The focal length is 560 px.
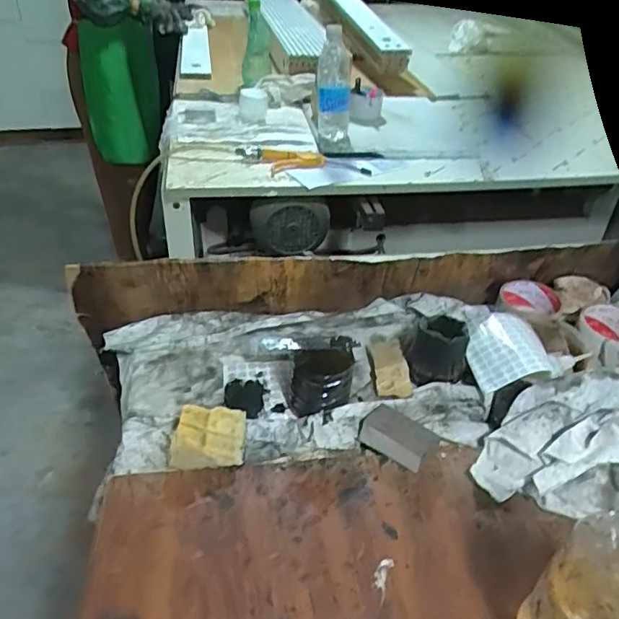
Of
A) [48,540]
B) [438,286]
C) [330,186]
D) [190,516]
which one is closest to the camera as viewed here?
[190,516]

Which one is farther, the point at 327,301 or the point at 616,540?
the point at 327,301

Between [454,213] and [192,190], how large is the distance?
29.52 inches

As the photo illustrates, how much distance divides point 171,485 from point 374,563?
0.635 ft

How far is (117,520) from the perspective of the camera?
486 millimetres

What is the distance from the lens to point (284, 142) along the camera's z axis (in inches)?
41.15

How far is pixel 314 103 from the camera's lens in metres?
1.15

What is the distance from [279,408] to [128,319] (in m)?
0.23

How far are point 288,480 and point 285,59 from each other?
3.414 feet

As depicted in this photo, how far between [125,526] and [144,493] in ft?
0.11

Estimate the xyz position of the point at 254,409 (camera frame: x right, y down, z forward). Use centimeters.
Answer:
(-5.9, 10.7, 60.4)

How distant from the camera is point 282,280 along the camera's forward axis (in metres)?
0.68

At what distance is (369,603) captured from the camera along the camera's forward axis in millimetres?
443

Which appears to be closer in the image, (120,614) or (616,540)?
(616,540)

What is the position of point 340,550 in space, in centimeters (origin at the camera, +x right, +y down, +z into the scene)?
(2.6, 20.3, 47.3)

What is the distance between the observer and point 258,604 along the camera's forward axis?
43.5cm

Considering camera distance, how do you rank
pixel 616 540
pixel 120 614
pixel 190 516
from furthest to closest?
pixel 190 516, pixel 120 614, pixel 616 540

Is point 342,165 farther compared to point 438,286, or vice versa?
point 342,165

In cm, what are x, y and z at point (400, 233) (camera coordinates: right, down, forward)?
(24.1, -20.1, 148.8)

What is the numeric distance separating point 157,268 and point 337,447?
0.28 meters

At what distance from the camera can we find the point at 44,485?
1583 millimetres

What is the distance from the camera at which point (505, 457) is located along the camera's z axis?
1.780 ft

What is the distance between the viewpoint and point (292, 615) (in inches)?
16.98
